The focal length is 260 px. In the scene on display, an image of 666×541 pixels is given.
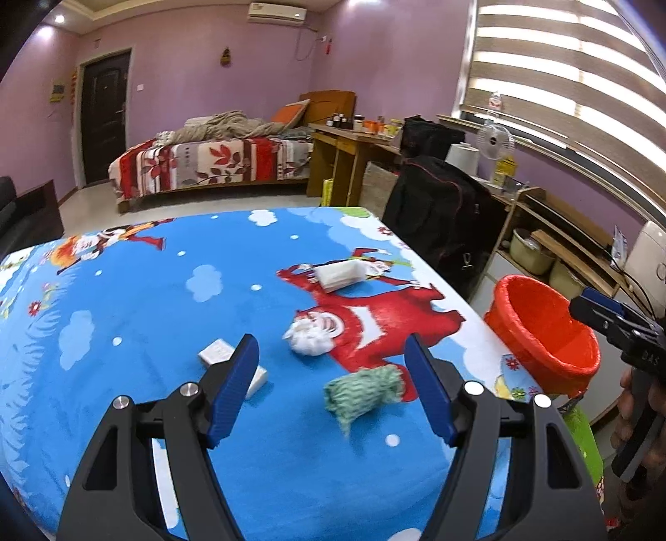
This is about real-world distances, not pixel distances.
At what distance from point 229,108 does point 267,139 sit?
53.07 inches

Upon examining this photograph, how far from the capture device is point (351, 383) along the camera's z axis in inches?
7.99

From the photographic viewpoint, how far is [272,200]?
7.279 feet

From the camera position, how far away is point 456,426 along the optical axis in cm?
6.1

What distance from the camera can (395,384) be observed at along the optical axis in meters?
0.218

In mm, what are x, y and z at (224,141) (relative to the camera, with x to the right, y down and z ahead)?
(-943, -1162, 1892)

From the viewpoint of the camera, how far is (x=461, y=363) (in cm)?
27.7

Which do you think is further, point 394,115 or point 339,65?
point 339,65

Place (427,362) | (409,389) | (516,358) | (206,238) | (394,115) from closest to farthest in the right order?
(427,362) < (409,389) < (516,358) < (206,238) < (394,115)

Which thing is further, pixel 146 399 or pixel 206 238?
pixel 206 238

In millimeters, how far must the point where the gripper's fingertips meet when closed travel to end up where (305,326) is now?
141

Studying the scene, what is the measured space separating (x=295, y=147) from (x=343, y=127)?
56.0 centimetres

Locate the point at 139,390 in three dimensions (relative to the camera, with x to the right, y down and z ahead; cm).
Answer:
(-19.4, 11.8, 18.4)

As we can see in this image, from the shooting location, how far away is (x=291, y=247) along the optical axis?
44.3 cm

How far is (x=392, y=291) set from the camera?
1.243 feet

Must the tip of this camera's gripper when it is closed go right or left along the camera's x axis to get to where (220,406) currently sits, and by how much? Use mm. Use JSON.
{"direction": "left", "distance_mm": 36}

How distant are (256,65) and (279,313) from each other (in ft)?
12.250

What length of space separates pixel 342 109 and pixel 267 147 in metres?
0.795

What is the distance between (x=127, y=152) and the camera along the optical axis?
1.603m

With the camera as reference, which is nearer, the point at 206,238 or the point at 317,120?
the point at 206,238

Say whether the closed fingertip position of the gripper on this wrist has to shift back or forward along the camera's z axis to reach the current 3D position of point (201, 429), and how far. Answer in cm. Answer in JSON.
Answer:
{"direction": "back", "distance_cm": 7.3}

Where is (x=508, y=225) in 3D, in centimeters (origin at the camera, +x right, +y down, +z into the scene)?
(65.3, -18.0, 77.6)

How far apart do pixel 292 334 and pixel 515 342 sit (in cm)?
31.6

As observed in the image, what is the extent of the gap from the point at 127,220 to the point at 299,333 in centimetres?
226.0

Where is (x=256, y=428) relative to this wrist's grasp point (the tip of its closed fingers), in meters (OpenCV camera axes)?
(-0.066, 0.101, 0.059)

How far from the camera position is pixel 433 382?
0.268 ft

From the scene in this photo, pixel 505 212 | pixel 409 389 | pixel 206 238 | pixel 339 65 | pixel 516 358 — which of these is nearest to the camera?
pixel 409 389
